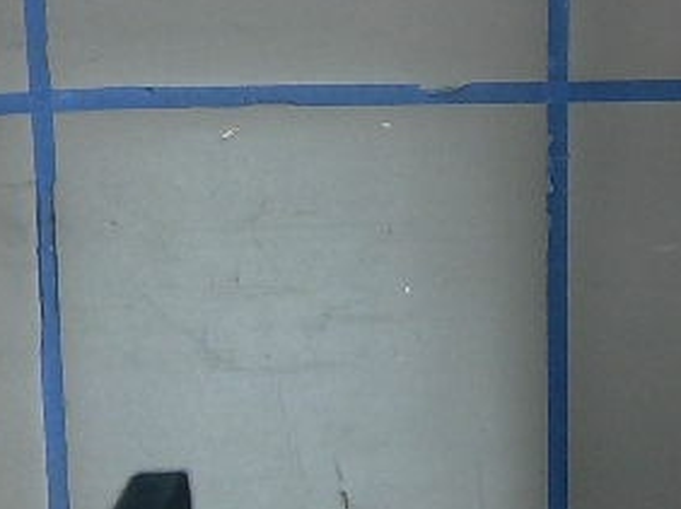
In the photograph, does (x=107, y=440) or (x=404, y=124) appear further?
(x=107, y=440)

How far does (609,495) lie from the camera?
538mm

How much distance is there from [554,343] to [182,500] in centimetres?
40.8

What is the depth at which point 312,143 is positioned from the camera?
0.529 meters

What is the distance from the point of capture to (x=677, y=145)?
51.2 cm

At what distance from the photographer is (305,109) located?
527 millimetres

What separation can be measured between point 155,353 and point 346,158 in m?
0.131

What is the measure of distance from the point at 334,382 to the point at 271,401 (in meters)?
0.032

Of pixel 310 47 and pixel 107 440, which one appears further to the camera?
pixel 107 440

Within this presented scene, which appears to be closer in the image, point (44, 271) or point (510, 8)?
point (510, 8)

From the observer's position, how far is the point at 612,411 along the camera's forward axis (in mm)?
532

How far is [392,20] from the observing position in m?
0.517

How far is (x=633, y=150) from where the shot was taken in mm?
514

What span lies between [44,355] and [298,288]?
0.126 meters

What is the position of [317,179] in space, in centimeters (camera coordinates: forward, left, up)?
(53.1, 1.0, 3.5)

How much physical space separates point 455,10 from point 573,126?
0.077 meters

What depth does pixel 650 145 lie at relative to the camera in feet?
1.683

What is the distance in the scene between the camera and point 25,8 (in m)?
0.534

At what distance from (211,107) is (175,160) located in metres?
0.030

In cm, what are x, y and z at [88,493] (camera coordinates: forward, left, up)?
(56.4, 12.1, -11.5)

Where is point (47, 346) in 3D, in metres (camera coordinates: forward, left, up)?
(0.556, 0.139, -0.043)
